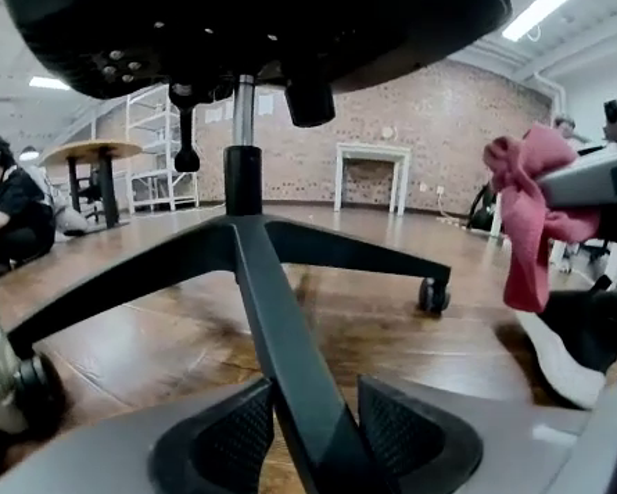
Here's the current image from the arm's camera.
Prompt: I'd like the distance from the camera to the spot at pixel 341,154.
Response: Around 230.9cm.

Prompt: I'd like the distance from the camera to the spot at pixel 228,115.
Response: Around 292.2cm.

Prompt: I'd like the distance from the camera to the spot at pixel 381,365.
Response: Around 22.9cm.

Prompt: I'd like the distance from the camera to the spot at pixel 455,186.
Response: Around 264.8cm.

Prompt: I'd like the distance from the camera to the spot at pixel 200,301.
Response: Around 37.5cm.

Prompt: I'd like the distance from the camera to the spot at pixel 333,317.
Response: Around 33.9cm.

